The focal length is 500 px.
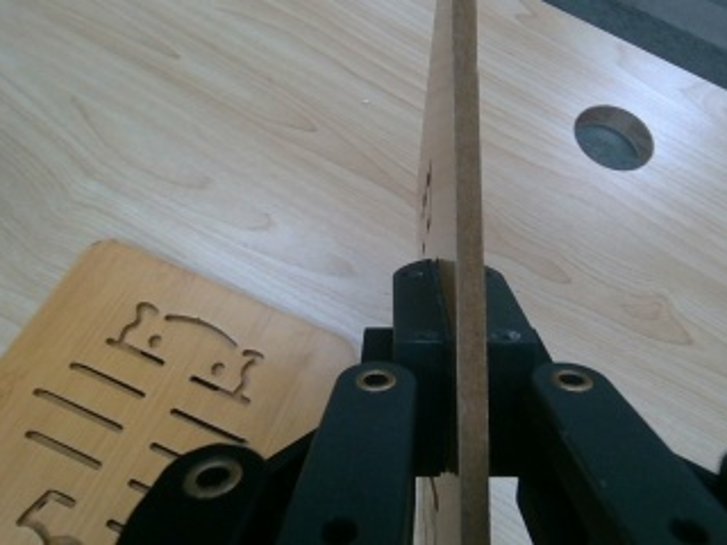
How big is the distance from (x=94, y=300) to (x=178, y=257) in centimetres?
4.1

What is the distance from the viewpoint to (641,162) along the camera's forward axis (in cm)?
28.6

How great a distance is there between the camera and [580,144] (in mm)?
295

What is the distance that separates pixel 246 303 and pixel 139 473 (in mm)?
80

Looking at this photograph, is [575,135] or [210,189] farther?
[575,135]

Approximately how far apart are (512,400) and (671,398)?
0.635 feet

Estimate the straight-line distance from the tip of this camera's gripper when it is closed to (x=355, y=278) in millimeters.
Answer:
137

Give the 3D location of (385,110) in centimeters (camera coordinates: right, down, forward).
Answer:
(1.3, -9.6, 29.1)

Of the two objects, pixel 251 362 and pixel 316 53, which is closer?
pixel 251 362

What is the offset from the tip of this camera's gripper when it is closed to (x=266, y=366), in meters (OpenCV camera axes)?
(-0.060, 0.035, 0.109)

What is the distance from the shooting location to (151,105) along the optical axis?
289 mm

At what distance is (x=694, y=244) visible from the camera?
0.846 ft

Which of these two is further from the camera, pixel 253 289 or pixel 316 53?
pixel 316 53

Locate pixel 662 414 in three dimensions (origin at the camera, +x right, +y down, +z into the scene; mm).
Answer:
(140, 67, 220)

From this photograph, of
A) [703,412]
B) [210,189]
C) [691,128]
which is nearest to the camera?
[703,412]

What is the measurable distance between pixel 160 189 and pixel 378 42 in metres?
0.163

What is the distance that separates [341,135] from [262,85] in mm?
59

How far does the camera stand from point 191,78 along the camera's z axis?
0.299 metres

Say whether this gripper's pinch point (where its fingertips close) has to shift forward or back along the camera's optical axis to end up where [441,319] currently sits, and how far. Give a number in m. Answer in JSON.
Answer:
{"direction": "back", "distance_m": 0.024}

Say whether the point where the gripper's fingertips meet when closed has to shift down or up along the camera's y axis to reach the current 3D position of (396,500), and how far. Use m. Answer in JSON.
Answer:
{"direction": "down", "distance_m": 0.018}

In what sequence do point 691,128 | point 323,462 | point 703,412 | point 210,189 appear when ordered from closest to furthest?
point 323,462 < point 703,412 < point 210,189 < point 691,128

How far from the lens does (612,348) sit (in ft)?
0.763

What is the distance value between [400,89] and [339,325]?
15.4 centimetres

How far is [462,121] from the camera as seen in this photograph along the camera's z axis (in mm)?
80

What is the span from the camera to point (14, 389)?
215 millimetres

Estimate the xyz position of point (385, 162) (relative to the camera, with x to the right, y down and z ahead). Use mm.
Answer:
(13, -61, 276)

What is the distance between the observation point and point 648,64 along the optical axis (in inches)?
12.34
